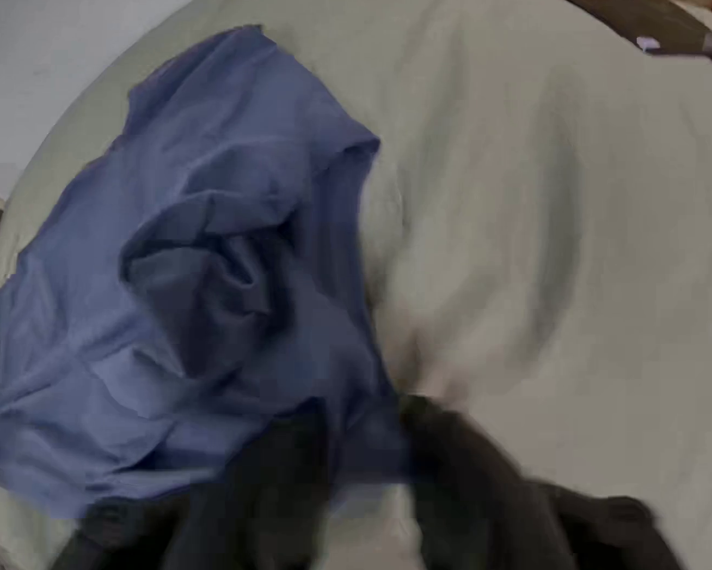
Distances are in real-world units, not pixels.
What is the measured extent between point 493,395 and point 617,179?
120mm

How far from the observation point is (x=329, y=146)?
15.1 cm

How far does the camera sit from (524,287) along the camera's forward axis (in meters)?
0.109

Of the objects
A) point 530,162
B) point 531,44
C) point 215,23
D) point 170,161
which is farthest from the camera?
point 215,23

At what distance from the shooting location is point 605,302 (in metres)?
0.098

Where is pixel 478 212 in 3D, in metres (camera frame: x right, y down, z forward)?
(0.052, -0.030, 0.122)

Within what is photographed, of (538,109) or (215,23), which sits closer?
(538,109)

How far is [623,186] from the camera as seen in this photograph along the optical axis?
0.107 meters

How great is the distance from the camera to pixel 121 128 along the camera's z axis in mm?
245

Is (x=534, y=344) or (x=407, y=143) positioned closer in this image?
(x=534, y=344)

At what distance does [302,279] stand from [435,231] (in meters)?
0.061

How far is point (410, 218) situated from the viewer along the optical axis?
0.422 ft

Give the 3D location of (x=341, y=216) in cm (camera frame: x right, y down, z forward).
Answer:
(-0.7, -3.2, 14.1)

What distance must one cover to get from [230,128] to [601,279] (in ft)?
0.753

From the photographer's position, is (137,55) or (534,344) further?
(137,55)

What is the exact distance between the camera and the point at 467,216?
4.83 inches

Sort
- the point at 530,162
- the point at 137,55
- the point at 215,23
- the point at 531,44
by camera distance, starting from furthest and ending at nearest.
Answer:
the point at 137,55 → the point at 215,23 → the point at 531,44 → the point at 530,162

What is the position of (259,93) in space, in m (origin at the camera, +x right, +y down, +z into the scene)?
(-0.069, -0.134, 0.185)

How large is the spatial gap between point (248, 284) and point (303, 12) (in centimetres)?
27.6

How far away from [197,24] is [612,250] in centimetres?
53.6

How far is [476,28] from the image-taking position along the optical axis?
0.526 ft

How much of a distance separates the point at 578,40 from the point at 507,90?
0.107 meters

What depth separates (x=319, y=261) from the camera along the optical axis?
0.452ft
